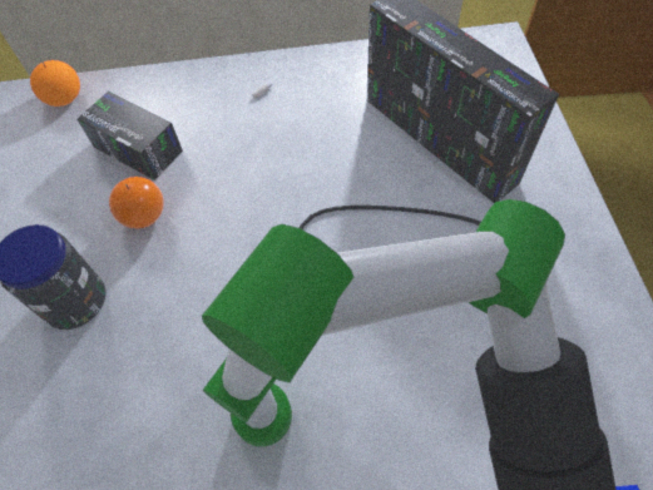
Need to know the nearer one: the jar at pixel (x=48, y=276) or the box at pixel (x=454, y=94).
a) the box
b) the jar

b

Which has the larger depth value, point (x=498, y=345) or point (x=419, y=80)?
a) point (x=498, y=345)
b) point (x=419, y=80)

b

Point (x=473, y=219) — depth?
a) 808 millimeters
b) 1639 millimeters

a

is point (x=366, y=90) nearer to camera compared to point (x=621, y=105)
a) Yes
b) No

a

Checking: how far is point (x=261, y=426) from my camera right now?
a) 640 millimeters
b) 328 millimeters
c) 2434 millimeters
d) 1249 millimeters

a

